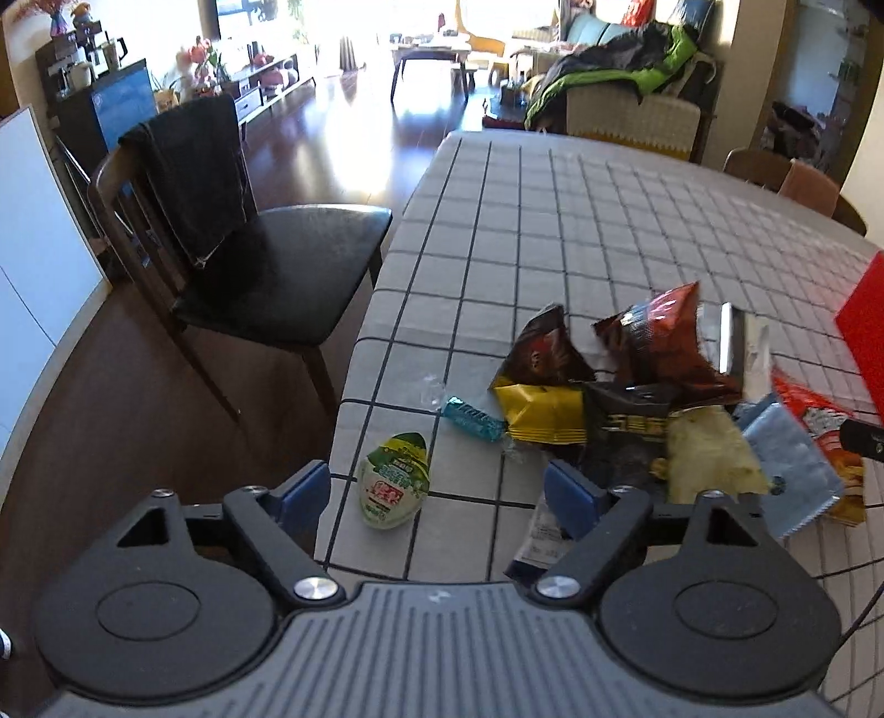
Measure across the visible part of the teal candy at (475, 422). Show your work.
Physical span ≈ 3.5 cm
Endpoints: (443, 405), (503, 437)
Apparent span = √((503 − 443)² + (437 − 405)²) = 68 px
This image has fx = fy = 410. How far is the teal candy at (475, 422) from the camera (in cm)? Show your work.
Distance from the camera = focal length × physical span ÷ apparent span = 410 × 3.5 ÷ 68 = 21.1 cm
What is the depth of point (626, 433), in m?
0.16
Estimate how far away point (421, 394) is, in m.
0.23
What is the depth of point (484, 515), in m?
0.19
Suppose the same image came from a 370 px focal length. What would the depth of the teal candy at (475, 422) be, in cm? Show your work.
Distance from the camera = focal length × physical span ÷ apparent span = 370 × 3.5 ÷ 68 = 19.0 cm
